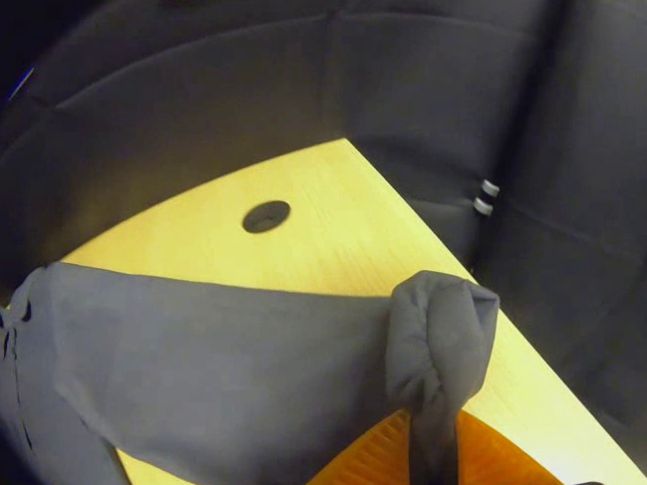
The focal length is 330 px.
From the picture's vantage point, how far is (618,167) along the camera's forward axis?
0.26 metres

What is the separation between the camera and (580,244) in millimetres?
344

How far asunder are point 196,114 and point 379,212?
262 mm

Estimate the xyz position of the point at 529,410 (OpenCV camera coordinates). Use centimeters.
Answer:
(11.6, 11.5, 13.5)

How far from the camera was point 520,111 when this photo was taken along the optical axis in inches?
14.38

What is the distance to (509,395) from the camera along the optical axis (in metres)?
0.15

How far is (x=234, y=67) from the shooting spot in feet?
0.99

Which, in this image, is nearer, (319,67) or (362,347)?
(362,347)

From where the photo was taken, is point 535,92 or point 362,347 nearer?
point 362,347

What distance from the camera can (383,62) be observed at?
0.35m

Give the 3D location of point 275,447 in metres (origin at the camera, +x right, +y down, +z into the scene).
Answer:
(-0.039, 0.127, 0.147)

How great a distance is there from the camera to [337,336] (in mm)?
201

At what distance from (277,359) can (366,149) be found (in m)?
0.38

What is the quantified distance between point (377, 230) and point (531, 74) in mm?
345

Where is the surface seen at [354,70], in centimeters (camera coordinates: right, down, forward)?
(1.8, -24.8, 35.3)

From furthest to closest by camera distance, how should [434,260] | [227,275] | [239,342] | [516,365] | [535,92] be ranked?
1. [535,92]
2. [227,275]
3. [434,260]
4. [239,342]
5. [516,365]

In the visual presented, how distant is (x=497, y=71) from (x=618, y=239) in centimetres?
32.2

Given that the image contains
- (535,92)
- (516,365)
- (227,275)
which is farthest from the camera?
(535,92)

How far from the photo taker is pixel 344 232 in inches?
11.43

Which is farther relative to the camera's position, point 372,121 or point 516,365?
point 372,121

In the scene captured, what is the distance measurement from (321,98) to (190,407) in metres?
0.40

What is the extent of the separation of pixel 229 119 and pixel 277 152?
0.331 feet

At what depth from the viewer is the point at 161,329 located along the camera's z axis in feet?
0.76
